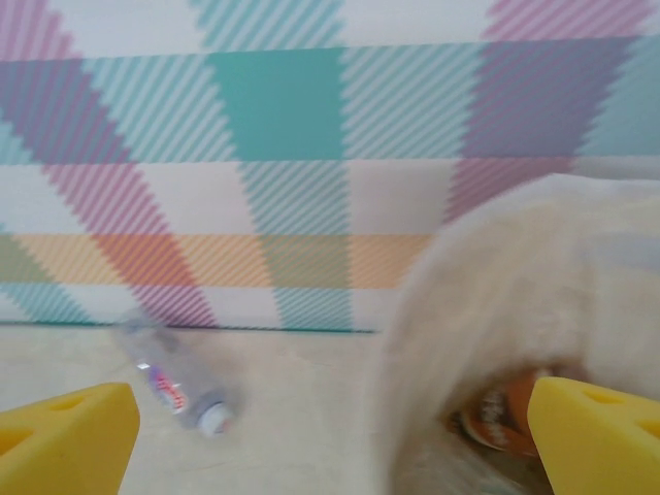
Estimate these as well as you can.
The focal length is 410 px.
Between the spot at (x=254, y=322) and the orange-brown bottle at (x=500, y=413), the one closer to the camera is the orange-brown bottle at (x=500, y=413).
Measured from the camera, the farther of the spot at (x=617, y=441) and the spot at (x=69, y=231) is the spot at (x=69, y=231).
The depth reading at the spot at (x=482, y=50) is 25 cm.
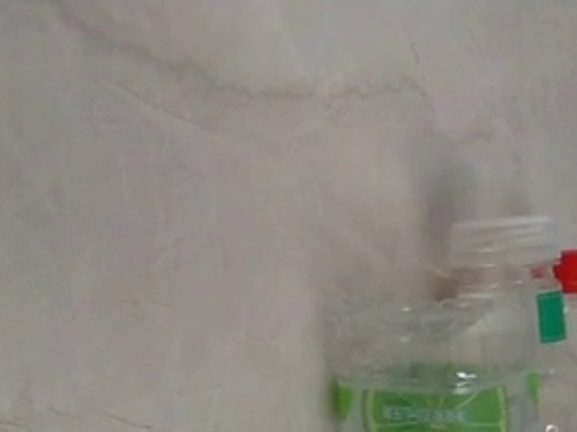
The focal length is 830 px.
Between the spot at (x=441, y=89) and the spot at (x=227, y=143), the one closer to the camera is the spot at (x=227, y=143).
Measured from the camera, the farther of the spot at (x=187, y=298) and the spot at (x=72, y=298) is the spot at (x=187, y=298).
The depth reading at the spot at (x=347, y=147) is 31 cm.
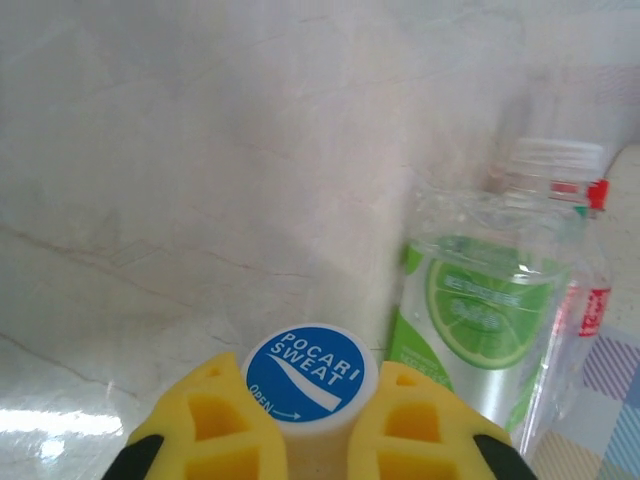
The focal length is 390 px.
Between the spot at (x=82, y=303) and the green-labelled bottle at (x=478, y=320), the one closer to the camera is the spot at (x=82, y=303).
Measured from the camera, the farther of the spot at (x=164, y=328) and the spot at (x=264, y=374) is the spot at (x=164, y=328).
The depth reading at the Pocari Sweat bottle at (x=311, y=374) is 8 cm.
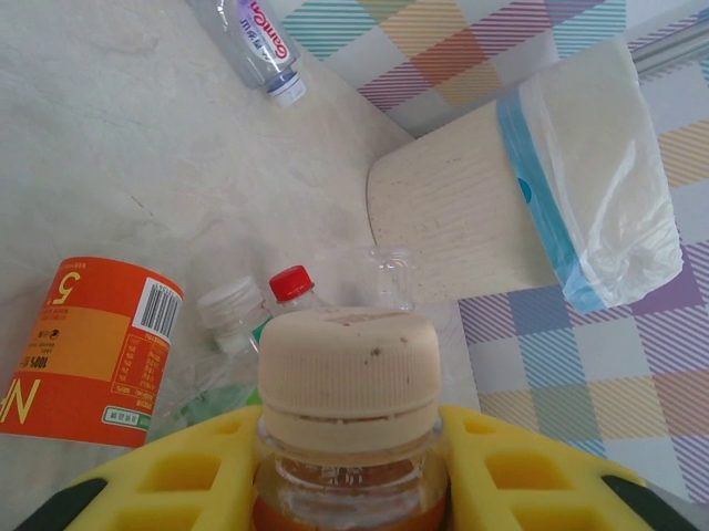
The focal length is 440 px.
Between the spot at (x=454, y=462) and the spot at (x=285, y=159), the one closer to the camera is the spot at (x=454, y=462).
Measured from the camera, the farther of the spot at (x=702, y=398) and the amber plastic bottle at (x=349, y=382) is the spot at (x=702, y=398).
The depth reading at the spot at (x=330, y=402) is 7 cm.
